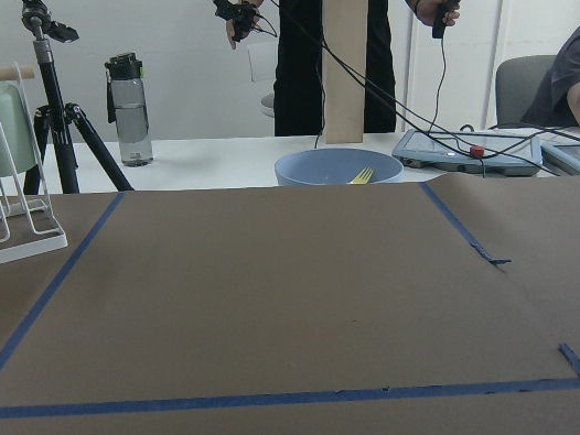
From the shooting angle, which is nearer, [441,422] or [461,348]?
[441,422]

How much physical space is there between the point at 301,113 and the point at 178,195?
792 millimetres

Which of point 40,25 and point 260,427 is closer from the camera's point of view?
point 260,427

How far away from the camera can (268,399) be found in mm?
322

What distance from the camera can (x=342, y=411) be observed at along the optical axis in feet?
1.021

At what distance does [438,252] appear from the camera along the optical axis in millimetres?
503

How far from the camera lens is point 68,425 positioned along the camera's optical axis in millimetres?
305

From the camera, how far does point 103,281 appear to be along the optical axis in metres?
0.463

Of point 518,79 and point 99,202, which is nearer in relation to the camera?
point 99,202

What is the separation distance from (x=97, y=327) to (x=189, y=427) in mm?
138

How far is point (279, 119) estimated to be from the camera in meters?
1.454

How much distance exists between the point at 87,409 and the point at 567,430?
28.9 centimetres

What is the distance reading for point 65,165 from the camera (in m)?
0.772

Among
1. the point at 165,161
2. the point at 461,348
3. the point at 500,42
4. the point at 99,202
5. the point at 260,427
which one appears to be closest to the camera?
the point at 260,427

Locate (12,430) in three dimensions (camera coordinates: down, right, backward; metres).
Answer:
(0.127, -0.166, -0.303)

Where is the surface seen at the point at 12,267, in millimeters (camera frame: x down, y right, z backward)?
(48, -267, -493)

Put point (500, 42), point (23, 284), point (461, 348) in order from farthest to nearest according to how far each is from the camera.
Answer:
point (500, 42)
point (23, 284)
point (461, 348)

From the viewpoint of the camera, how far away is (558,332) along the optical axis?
0.381 metres

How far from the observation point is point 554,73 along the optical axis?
1.474 metres

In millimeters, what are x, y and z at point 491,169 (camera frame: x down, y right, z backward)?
(-97, 402, -1025)

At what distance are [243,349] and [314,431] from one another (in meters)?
0.091

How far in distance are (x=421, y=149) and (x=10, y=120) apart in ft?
2.669

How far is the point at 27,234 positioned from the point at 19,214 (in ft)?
0.228
